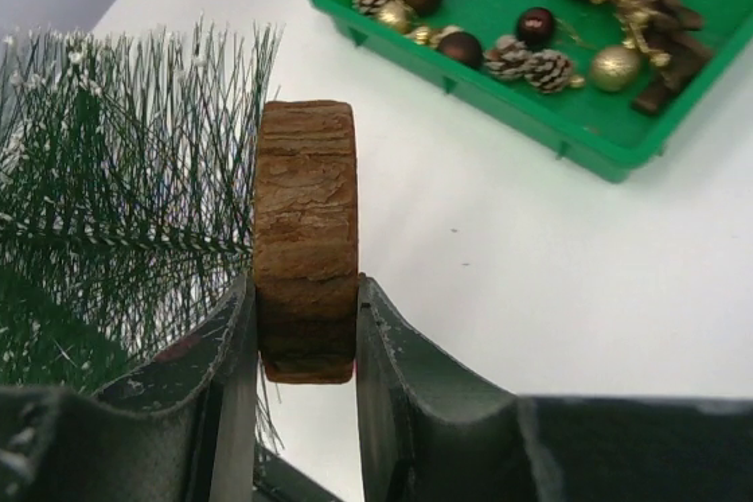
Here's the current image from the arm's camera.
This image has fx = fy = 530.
<question>Is the gold ornament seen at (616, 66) narrow enough relative to a 60 mm gripper opening?</question>
<answer>yes</answer>
<question>Identify the direction, left or right, in which the gold ornament must move to be horizontally centred in the picture.</question>
<answer>left</answer>
